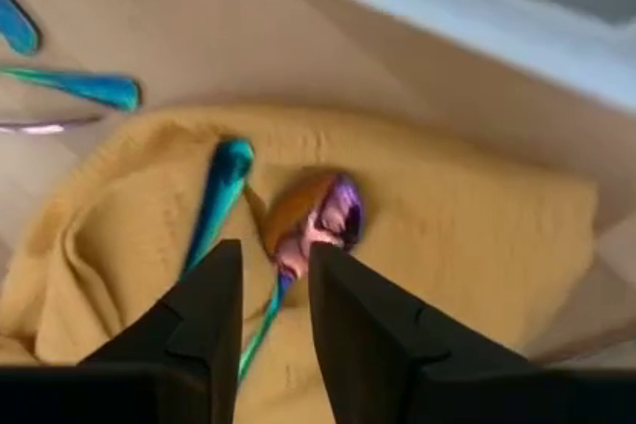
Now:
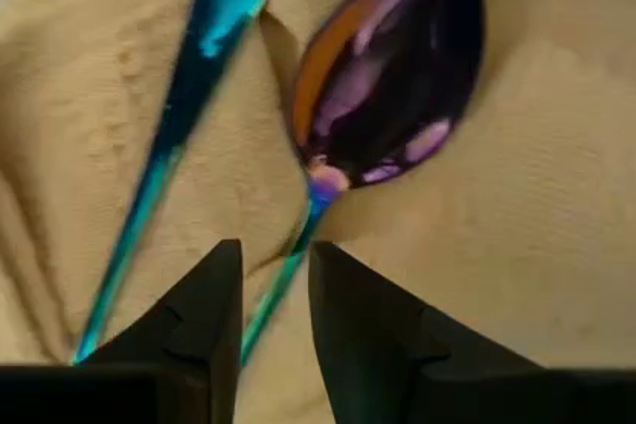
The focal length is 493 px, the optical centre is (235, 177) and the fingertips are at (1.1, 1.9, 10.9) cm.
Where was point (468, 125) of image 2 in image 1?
[358, 250]
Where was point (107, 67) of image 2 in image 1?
[157, 217]
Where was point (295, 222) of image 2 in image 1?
[269, 294]
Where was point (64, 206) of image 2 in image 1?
[134, 289]
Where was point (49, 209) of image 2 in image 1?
[125, 290]
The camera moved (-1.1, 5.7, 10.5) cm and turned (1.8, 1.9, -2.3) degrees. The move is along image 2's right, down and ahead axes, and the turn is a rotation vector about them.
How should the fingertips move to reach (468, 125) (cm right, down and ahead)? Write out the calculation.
In image 1: (358, 250)
Lens distortion: small
Without the rotation = (358, 250) rotated by (-1.8, -1.9, 2.3) degrees = (338, 270)
Shift in y = 270 − 125 = 145 px
Pixels from centre = 270 − 177 = 93 px
Depth = (focal length × move down − pixels from centre × move ahead) / shift = (493 × 5.7 − 93 × 10.5) / 145 = (2810.1 − 976.5) / 145 = 1833.6 / 145 = 12.6 cm
Right of the camera = (x − centre x) × depth / focal length = (468 − 235) × 12.6 / 493 = 6.0 cm
Down from the camera = (y − centre y) × depth / focal length = (125 − 177) × 12.6 / 493 = -1.3 cm
From the fingertips = (right, down, depth) − fingertips = (6.0, -1.3, 12.6) − (1.1, 1.9, 10.9) = (4.9, -3.2, 1.7) cm
Is that point where the fingertips would close? no
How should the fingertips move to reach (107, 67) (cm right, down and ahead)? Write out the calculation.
In image 1: (157, 217)
Lens distortion: small
Without the rotation = (157, 217) rotated by (-1.8, -1.9, 2.3) degrees = (138, 229)
Shift in y = 229 − 67 = 162 px
Pixels from centre = 229 − 177 = 52 px
Depth = (focal length × move down − pixels from centre × move ahead) / shift = (493 × 5.7 − 52 × 10.5) / 162 = (2810.1 − 546) / 162 = 2264.1 / 162 = 14.0 cm
Right of the camera = (x − centre x) × depth / focal length = (107 − 235) × 14.0 / 493 = -3.6 cm
Down from the camera = (y − centre y) × depth / focal length = (67 − 177) × 14.0 / 493 = -3.1 cm
From the fingertips = (right, down, depth) − fingertips = (-3.6, -3.1, 14.0) − (1.1, 1.9, 10.9) = (-4.7, -5.0, 3.1) cm
Is that point where the fingertips would close? no
